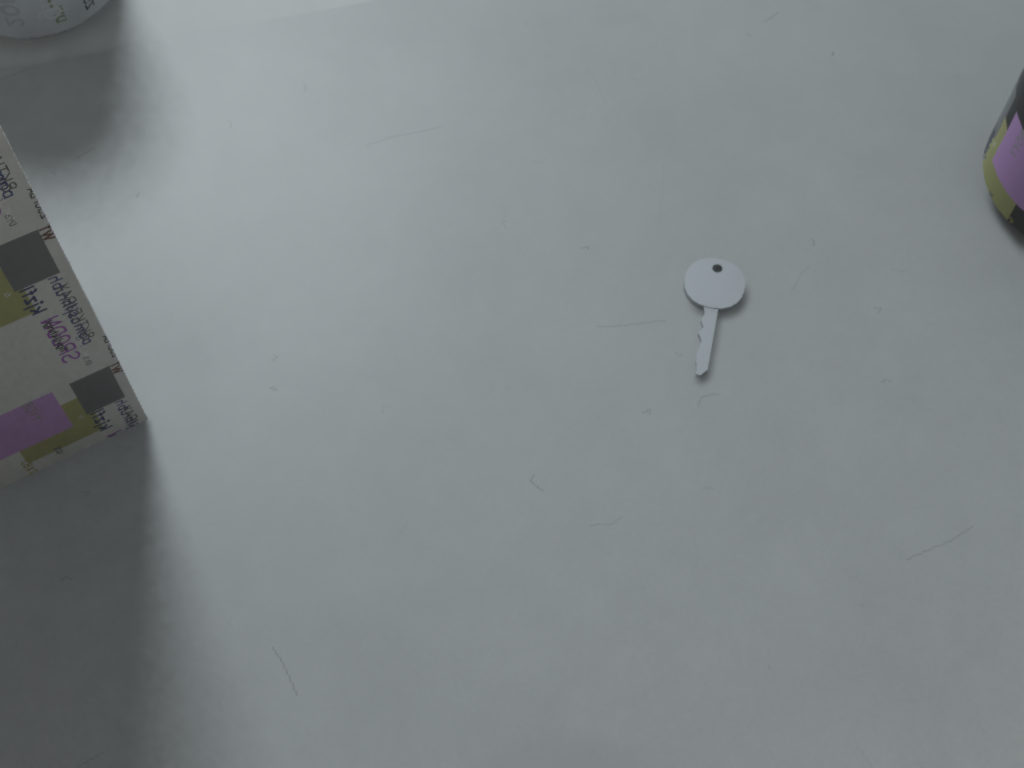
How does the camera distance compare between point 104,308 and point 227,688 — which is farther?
point 104,308

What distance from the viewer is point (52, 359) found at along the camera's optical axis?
0.420 metres

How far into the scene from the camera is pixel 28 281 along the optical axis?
0.386 metres

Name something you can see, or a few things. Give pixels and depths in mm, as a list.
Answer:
- key (712, 299): 499 mm

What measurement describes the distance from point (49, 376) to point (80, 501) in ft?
0.182

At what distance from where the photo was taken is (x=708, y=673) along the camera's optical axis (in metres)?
0.429

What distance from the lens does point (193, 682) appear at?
427 mm

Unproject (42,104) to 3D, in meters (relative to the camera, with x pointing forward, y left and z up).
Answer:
(0.551, 0.201, 0.119)

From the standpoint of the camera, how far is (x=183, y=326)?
1.627 ft

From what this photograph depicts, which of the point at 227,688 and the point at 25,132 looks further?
the point at 25,132

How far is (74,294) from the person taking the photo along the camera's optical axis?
0.401 m

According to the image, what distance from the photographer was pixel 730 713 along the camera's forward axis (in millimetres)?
422

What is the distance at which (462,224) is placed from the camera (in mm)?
521

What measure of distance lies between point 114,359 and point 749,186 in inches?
10.28

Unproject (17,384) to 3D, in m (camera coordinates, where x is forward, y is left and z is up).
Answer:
(0.420, 0.161, 0.000)

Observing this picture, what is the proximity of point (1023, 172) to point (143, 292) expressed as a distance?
0.343 m

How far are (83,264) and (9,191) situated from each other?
0.159 m

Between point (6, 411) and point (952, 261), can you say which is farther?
point (952, 261)
